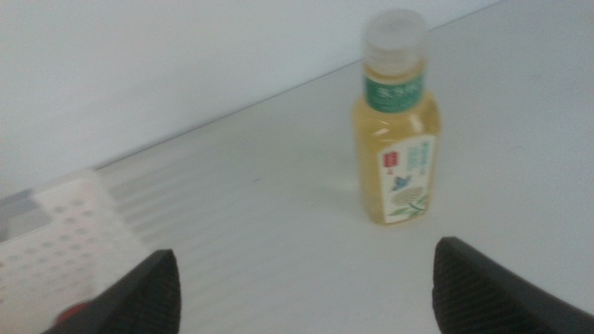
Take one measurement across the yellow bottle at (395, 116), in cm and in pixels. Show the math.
True size ≈ 6.1 cm
Opposite edges: (354, 121), (439, 112)
Apparent size = √((439 - 354)² + (121 - 112)²) = 85 px
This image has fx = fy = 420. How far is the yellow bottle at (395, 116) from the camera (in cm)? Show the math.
Distance = focal length × true size / apparent size = 420 × 6.1 / 85 = 30.1 cm
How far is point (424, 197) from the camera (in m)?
0.377
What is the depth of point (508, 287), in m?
0.087
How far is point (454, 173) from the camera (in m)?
0.428
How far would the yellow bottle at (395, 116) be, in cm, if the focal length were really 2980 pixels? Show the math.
Distance = focal length × true size / apparent size = 2980 × 6.1 / 85 = 213.9 cm
